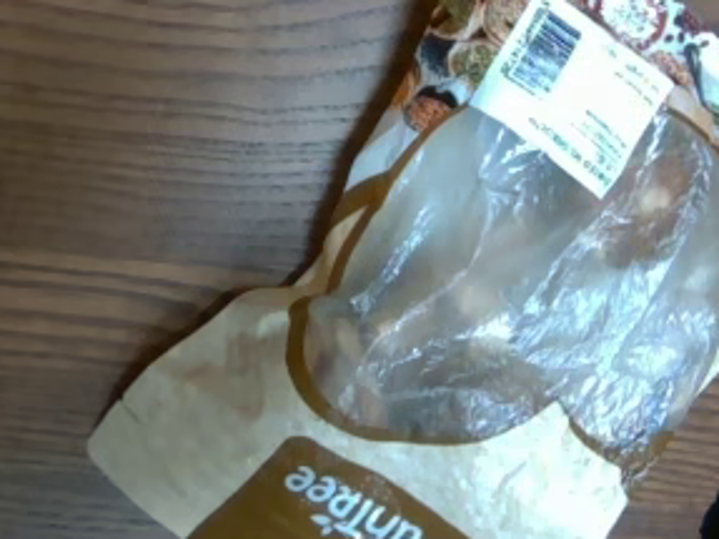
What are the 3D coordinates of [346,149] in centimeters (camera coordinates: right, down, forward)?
(-0.4, -3.9, 26.2)

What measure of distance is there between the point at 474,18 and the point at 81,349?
158 millimetres

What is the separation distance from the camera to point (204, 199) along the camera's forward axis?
25.7 centimetres

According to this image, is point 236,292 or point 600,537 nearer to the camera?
point 600,537

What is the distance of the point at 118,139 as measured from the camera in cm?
25.0

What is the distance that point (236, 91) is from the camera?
0.25 metres

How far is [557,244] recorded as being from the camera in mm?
223

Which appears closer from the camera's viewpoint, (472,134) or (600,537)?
(472,134)

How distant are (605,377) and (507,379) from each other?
0.03 meters

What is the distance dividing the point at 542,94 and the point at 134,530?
0.617 ft

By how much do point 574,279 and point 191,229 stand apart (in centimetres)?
11.8

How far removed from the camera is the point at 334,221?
0.24 meters

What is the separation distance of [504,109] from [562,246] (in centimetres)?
4.0

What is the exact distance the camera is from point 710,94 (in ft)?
0.78

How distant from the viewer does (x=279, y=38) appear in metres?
0.25

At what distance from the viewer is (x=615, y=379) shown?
0.765 ft

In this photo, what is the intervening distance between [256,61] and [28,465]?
0.489 feet

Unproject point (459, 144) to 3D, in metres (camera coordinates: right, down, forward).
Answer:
(0.027, -0.034, 0.220)

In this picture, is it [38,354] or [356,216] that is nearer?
[356,216]

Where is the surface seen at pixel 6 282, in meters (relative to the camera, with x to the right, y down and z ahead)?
(-0.112, 0.004, 0.251)

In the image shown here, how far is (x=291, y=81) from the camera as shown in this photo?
10.07 inches
